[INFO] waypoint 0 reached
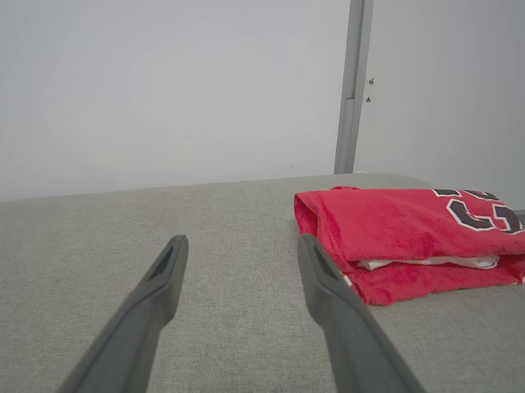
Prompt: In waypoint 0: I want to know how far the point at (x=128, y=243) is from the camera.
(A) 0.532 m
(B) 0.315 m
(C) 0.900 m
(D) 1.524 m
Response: B

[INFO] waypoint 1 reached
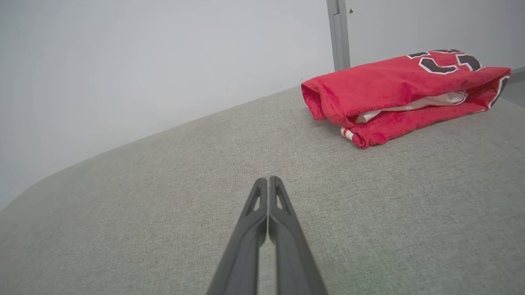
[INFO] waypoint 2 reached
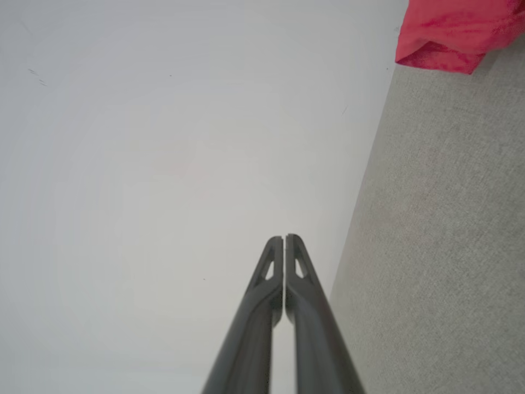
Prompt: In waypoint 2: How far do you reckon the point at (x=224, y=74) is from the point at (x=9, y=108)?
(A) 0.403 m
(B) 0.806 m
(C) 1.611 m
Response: A

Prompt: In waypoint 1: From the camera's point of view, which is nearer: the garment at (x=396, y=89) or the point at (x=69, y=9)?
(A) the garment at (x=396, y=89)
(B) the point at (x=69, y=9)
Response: A

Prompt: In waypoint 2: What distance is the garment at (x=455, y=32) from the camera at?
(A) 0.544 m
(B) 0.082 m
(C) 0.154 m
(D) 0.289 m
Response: C

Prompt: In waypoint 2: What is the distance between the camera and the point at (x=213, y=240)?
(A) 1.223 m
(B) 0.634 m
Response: B

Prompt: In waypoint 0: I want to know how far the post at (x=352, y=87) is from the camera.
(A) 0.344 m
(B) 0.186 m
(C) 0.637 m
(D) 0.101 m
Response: C

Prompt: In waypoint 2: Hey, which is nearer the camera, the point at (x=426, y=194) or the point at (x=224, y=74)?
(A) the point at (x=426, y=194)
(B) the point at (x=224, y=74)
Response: A

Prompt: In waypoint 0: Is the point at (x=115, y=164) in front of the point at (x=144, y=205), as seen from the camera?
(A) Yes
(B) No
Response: B

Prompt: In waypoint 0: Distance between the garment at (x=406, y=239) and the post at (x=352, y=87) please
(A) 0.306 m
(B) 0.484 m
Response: B

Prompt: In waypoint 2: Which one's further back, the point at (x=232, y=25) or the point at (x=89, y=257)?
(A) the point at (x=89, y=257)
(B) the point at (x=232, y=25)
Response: A

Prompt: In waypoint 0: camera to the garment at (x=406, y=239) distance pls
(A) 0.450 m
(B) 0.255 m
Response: B

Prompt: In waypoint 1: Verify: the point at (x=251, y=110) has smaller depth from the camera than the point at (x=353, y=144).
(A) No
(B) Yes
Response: A

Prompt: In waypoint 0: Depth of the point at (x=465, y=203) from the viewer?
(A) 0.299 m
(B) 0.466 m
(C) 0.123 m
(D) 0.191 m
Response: A

